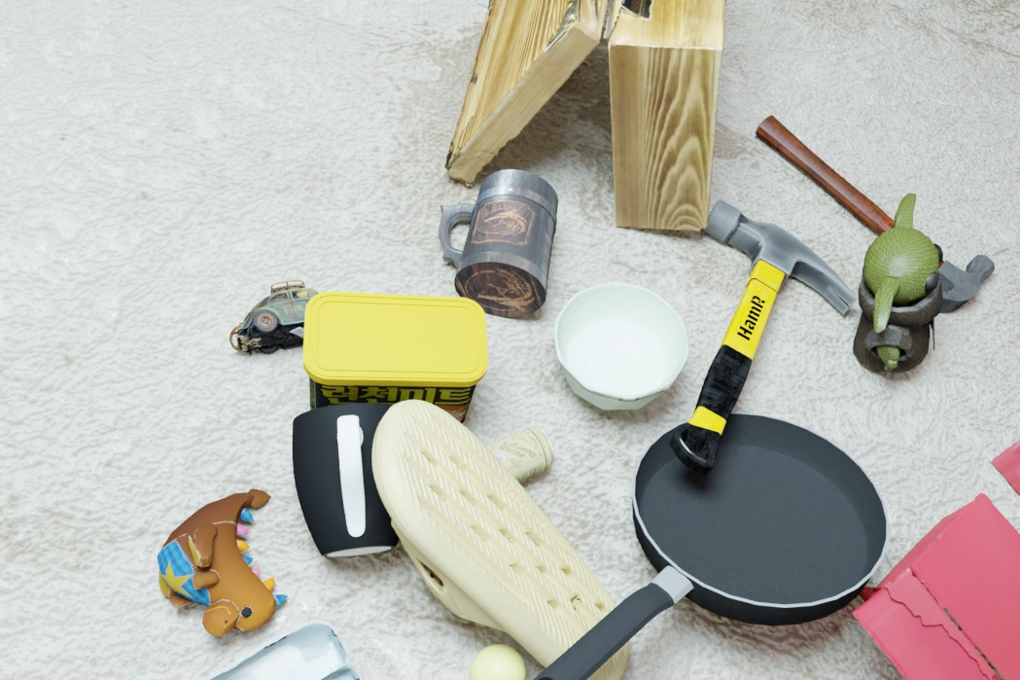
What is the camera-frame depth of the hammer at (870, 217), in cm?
98.5
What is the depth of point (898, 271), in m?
0.82
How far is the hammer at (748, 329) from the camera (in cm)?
81.9
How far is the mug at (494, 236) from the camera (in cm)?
80.1
